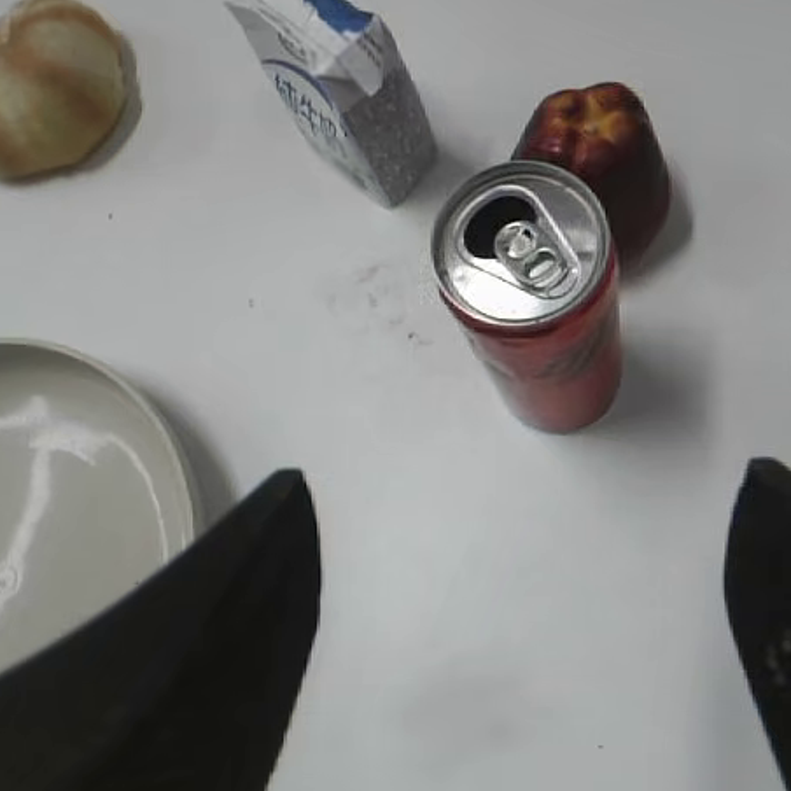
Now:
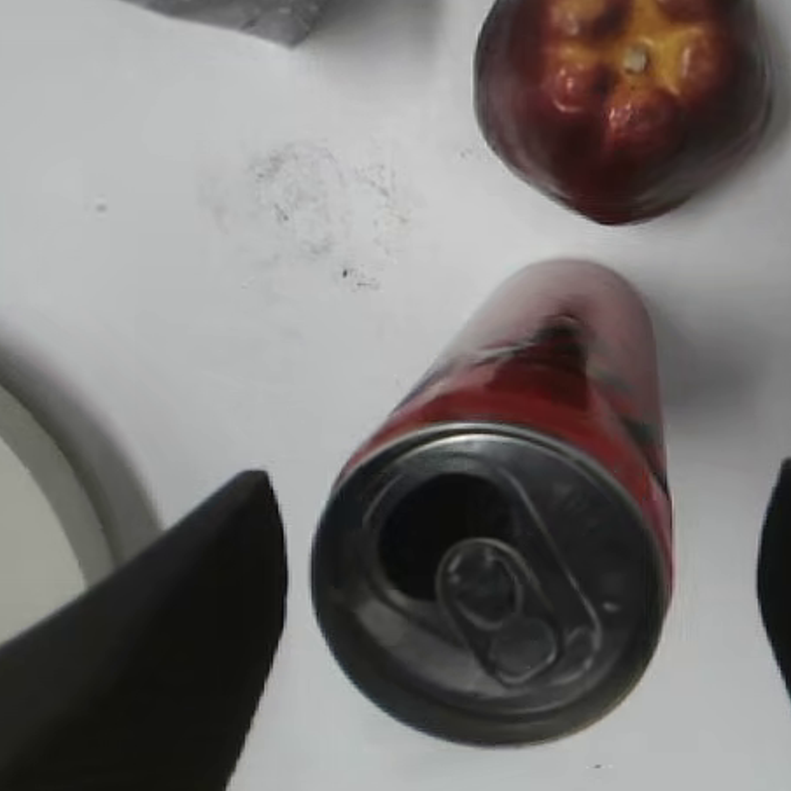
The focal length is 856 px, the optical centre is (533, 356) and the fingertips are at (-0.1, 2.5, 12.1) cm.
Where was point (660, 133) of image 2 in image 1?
[604, 157]
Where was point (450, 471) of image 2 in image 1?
[501, 193]
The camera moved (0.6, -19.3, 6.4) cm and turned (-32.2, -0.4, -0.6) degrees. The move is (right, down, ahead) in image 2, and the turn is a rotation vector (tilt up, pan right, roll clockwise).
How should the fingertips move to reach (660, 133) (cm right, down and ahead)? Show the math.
Same point in image 1: (604, 157)
Lens distortion: small
With the camera's turn undone = (604, 157) rotated by (32.2, 0.4, 0.6) degrees = (645, -508)
Disparity in y = -508 - 133 = -641 px
Pixels from centre = -508 - 356 = -864 px
Depth = (focal length · move down - pixels from centre · move ahead) / disparity = (856 · (-19.3) - (-864) · 6.4) / (-641) = (-16520.8 - (-5529.6)) / (-641) = -10991.2 / (-641) = 17.1 cm
Right of the camera = (x - centre x) · depth / focal length = (660 - 533) · 17.1 / 856 = 2.5 cm
Down from the camera = (y - centre y) · depth / focal length = (133 - 356) · 17.1 / 856 = -4.5 cm
Offset = (right, down, depth) - fingertips = (2.5, -4.5, 17.1) - (-0.1, 2.5, 12.1) = (2.6, -7.0, 5.0) cm
Between the fingers? no
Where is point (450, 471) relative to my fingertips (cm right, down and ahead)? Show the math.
Same point in image 1: (501, 193)
Lens distortion: small
With the camera's turn undone = (501, 193) rotated by (32.2, 0.4, 0.6) degrees = (503, -442)
Disparity in y = -442 - 471 = -913 px
Pixels from centre = -442 - 356 = -798 px
Depth = (focal length · move down - pixels from centre · move ahead) / disparity = (856 · (-19.3) - (-798) · 6.4) / (-913) = (-16520.8 - (-5107.2)) / (-913) = -11413.6 / (-913) = 12.5 cm
Right of the camera = (x - centre x) · depth / focal length = (450 - 533) · 12.5 / 856 = -1.2 cm
Down from the camera = (y - centre y) · depth / focal length = (471 - 356) · 12.5 / 856 = 1.7 cm
Offset = (right, down, depth) - fingertips = (-1.2, 1.7, 12.5) - (-0.1, 2.5, 12.1) = (-1.1, -0.8, 0.4) cm
Between the fingers? maybe
